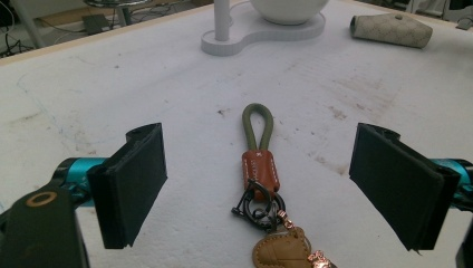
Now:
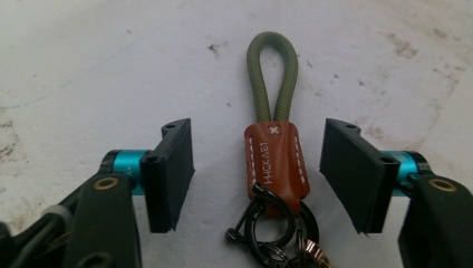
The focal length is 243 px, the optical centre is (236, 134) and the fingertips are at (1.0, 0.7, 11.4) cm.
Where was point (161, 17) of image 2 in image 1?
[187, 93]
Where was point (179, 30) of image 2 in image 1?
[198, 101]
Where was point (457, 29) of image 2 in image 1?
[370, 104]
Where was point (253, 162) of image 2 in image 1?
[247, 171]
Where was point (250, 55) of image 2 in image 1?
[244, 115]
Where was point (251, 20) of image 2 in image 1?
[244, 96]
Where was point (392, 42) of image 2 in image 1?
[331, 111]
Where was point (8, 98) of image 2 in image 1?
[92, 138]
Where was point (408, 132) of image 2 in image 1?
[340, 159]
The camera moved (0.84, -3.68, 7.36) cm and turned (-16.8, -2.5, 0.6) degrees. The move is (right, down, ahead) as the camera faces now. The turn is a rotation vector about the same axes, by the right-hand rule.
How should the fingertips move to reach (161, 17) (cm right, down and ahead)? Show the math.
Match in image 1: (187, 93)
Lens distortion: small
Without the rotation = (187, 93) rotated by (16.8, 2.5, -0.6) degrees = (193, 15)
Shift in x = 193 − 161 = 32 px
Pixels from centre = 193 − 236 = -43 px
Depth = (focal length × move right − pixels from centre × move ahead) / shift = (243 × 0.84 − (-43) × 7.36) / 32 = (204.12 − (-316.48)) / 32 = 520.6 / 32 = 16.3 cm
Right of the camera = (x − centre x) × depth / focal length = (161 − 236) × 16.3 / 243 = -5.0 cm
Down from the camera = (y − centre y) × depth / focal length = (17 − 134) × 16.3 / 243 = -7.8 cm
Offset = (right, down, depth) − fingertips = (-5.0, -7.8, 16.3) − (1.0, 0.7, 11.4) = (-6.0, -8.5, 4.9) cm
Is that point where the fingertips would close? no
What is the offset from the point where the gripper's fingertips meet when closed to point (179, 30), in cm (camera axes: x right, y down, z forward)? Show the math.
Match in image 1: (198, 101)
Lens distortion: small
Without the rotation = (198, 101) rotated by (16.8, 2.5, -0.6) degrees = (205, 24)
Shift in x = 205 − 179 = 26 px
Pixels from centre = 205 − 236 = -31 px
Depth = (focal length × move right − pixels from centre × move ahead) / shift = (243 × 0.84 − (-31) × 7.36) / 26 = (204.12 − (-228.16)) / 26 = 432.28 / 26 = 16.6 cm
Right of the camera = (x − centre x) × depth / focal length = (179 − 236) × 16.6 / 243 = -3.9 cm
Down from the camera = (y − centre y) × depth / focal length = (30 − 134) × 16.6 / 243 = -7.1 cm
Offset = (right, down, depth) − fingertips = (-3.9, -7.1, 16.6) − (1.0, 0.7, 11.4) = (-4.9, -7.8, 5.2) cm
Is that point where the fingertips would close? no
